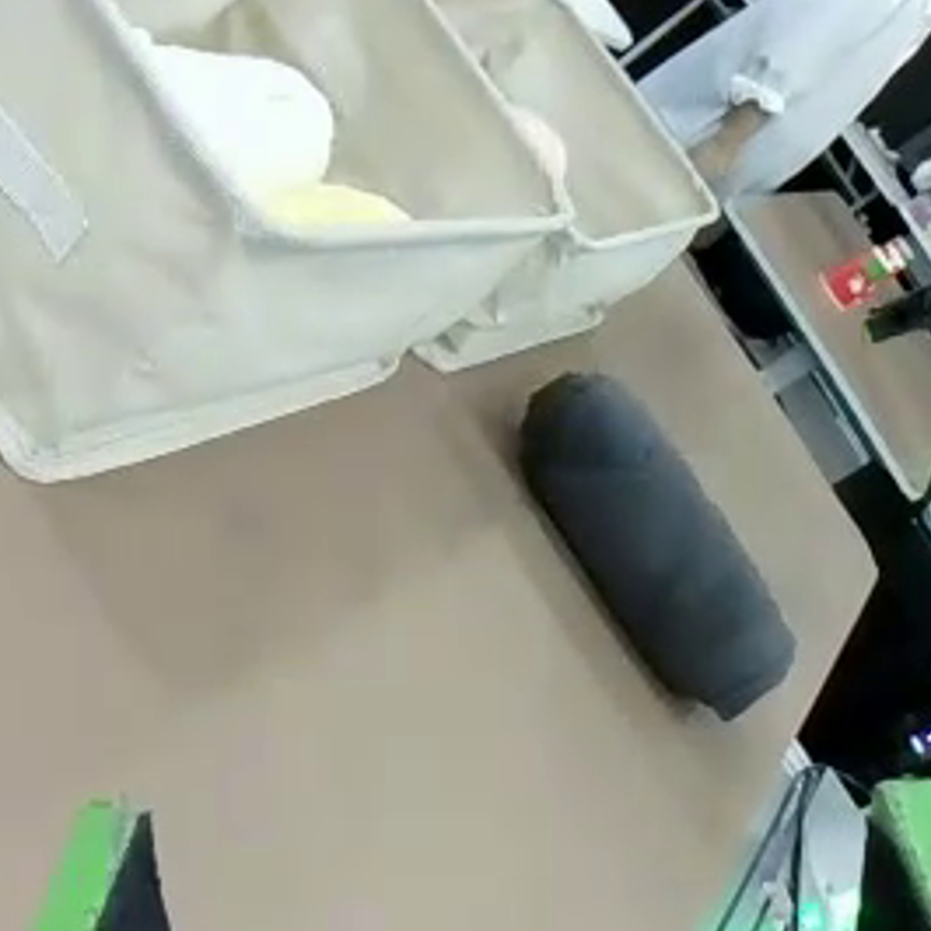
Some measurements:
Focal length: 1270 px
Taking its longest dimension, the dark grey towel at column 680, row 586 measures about 210 millimetres.
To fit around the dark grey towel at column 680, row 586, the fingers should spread 79 millimetres.
